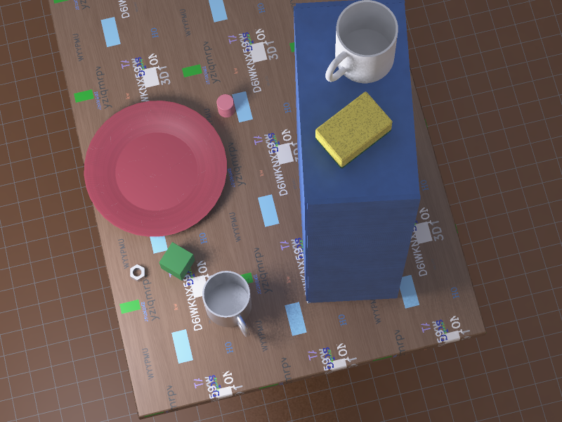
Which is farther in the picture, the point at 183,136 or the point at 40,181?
the point at 40,181

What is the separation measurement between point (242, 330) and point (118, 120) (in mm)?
468

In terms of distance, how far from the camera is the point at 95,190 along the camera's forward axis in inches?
110.25

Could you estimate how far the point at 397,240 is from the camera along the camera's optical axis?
2373 millimetres

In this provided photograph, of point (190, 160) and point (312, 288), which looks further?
point (190, 160)

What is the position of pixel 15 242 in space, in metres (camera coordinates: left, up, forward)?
(0.602, -0.071, 3.421)

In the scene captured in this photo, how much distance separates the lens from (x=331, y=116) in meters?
2.200

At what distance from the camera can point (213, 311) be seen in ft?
9.009

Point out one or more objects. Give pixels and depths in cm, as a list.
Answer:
- cube (177, 261): 273.2 cm
- plate (155, 168): 282.7 cm

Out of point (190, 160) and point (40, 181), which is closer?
point (190, 160)

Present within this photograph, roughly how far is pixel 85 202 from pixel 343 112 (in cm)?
139.5

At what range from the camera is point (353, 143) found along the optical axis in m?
2.149

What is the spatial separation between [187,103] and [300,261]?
1.234 ft

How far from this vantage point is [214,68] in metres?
2.886

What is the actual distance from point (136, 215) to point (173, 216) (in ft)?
0.227

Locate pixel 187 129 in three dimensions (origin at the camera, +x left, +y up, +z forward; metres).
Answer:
(0.175, 0.153, 2.840)

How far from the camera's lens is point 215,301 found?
2751 millimetres

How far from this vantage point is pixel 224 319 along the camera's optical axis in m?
2.682
